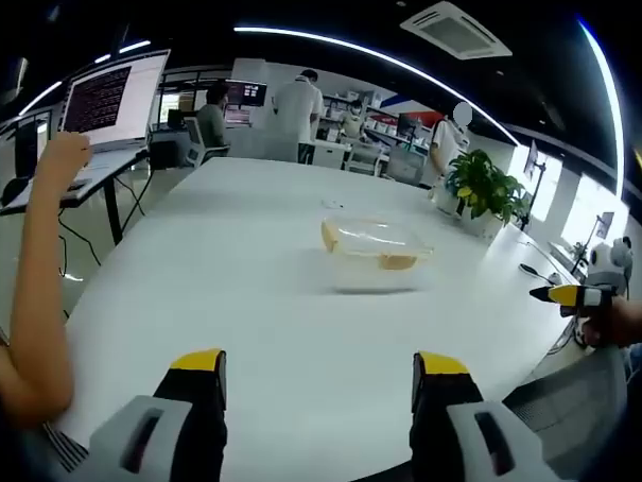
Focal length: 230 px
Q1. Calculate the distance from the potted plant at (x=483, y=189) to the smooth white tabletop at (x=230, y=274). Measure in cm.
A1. 87.5

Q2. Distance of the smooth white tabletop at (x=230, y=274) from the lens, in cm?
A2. 30.9

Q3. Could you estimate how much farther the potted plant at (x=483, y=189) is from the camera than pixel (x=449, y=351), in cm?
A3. 43.3

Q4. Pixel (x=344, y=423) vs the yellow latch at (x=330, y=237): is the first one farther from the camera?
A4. Nope.

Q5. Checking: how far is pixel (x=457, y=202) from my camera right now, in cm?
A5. 90.5

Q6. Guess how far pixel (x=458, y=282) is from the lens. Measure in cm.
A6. 41.4

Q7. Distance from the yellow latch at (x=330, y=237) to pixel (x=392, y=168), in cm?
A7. 246.1

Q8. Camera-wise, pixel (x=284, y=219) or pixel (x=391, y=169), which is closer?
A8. pixel (x=284, y=219)

